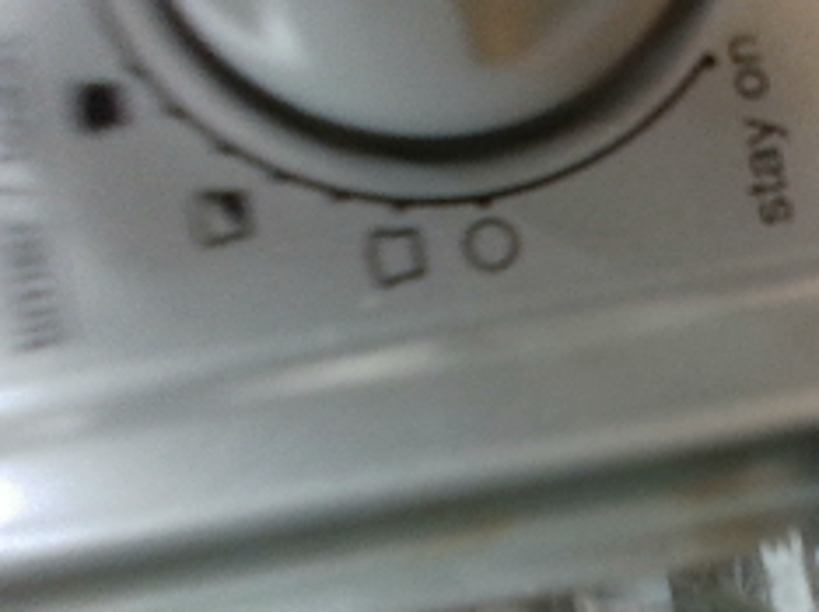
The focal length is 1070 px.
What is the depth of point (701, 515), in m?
0.07
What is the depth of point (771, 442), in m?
0.07
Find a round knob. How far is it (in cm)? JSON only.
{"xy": [425, 47], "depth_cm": 6.0}
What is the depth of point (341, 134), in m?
0.07
